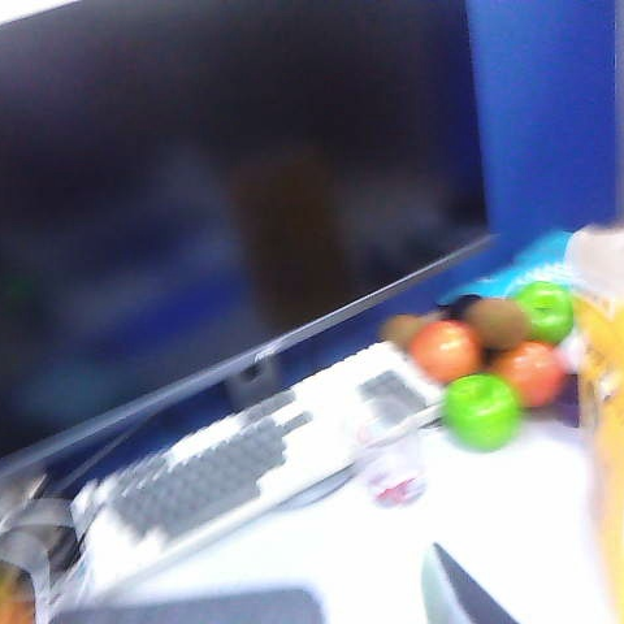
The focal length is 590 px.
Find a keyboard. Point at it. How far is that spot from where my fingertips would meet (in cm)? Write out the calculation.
Where the fingertips would meet: at (193, 550), depth ≈ 9.5 cm
Keyboard: at (160, 507), depth ≈ 65.0 cm
Ahead = object depth - fingertip depth = 65.0 - 9.5 = 55.5 cm
Right of the fingertips ≈ -9.1 cm
Down from the fingertips ≈ 17.6 cm
Total distance = √(ahead² + right² + down²) = √(55.5² + (-9.1)² + 17.6²) = 58.9 cm
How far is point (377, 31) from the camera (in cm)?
54.0
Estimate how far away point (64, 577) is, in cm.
62.2
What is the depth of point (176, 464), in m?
0.693
